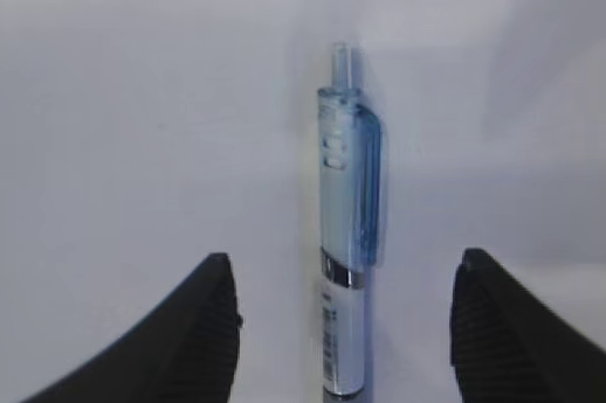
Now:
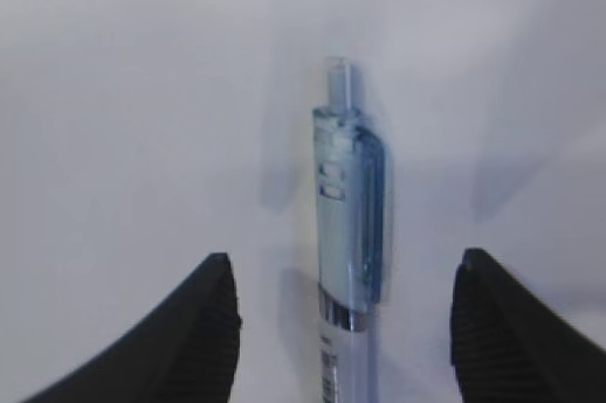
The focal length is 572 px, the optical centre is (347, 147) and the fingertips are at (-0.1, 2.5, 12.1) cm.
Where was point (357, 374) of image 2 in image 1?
[354, 328]
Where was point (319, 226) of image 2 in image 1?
[322, 195]
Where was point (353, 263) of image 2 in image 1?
[352, 227]
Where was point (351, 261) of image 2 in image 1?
[350, 224]
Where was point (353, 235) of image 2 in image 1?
[353, 201]
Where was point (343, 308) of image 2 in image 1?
[342, 268]
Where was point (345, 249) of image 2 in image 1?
[345, 214]
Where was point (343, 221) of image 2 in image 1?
[343, 189]
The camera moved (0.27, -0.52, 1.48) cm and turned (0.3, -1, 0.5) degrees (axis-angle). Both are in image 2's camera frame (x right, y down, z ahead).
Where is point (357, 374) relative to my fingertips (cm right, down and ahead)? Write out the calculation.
In image 1: (354, 328)
Lens distortion: small
With the camera's turn undone = (354, 328) rotated by (-0.3, 1, -0.5) degrees = (366, 331)
Parallax in y = 331 - 374 = -43 px
Pixels from centre = 331 - 147 = 184 px
Depth = (focal length * move down - pixels from centre * move ahead) / parallax = (572 * (-0.52) - 184 * 1.48) / (-43) = (-297.44 - 272.32) / (-43) = -569.76 / (-43) = 13.3 cm
Right of the camera = (x - centre x) * depth / focal length = (357 - 347) * 13.3 / 572 = 0.2 cm
Down from the camera = (y - centre y) * depth / focal length = (374 - 147) * 13.3 / 572 = 5.3 cm
Offset = (right, down, depth) - fingertips = (0.2, 5.3, 13.3) - (-0.1, 2.5, 12.1) = (0.3, 2.8, 1.2) cm
Would closing now pinch that exact spot? no
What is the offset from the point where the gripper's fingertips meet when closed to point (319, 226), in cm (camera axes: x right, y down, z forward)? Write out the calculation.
In image 1: (322, 195)
Lens distortion: small
With the camera's turn undone = (322, 195) rotated by (-0.3, 1, -0.5) degrees = (332, 198)
Parallax in y = 198 - 226 = -28 px
Pixels from centre = 198 - 147 = 51 px
Depth = (focal length * move down - pixels from centre * move ahead) / parallax = (572 * (-0.52) - 51 * 1.48) / (-28) = (-297.44 - 75.48) / (-28) = -372.92 / (-28) = 13.3 cm
Right of the camera = (x - centre x) * depth / focal length = (319 - 347) * 13.3 / 572 = -0.7 cm
Down from the camera = (y - centre y) * depth / focal length = (226 - 147) * 13.3 / 572 = 1.8 cm
Offset = (right, down, depth) - fingertips = (-0.7, 1.8, 13.3) - (-0.1, 2.5, 12.1) = (-0.6, -0.7, 1.2) cm
Would closing now pinch that exact spot? maybe
